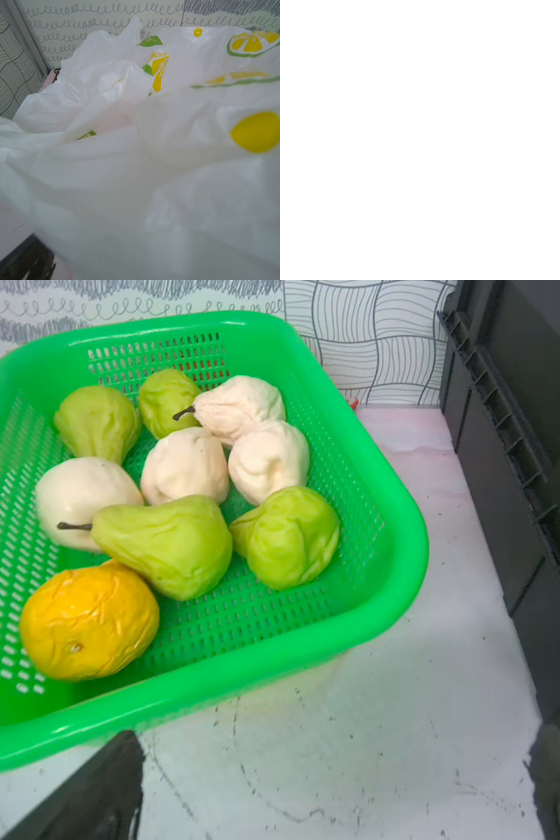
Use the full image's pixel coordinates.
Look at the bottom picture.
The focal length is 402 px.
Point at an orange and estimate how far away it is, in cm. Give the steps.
Location: (88, 620)
Edges: (77, 569), (104, 676)
Span in the image = sqrt((104 - 77)^2 + (676 - 569)^2) = 110 px
True span ≈ 6.0 cm
Distance from the camera = focal length * true span / span in the image = 402 * 6.0 / 110 = 21.9 cm
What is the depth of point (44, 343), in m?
0.352
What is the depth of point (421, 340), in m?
0.468
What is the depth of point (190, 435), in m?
0.322
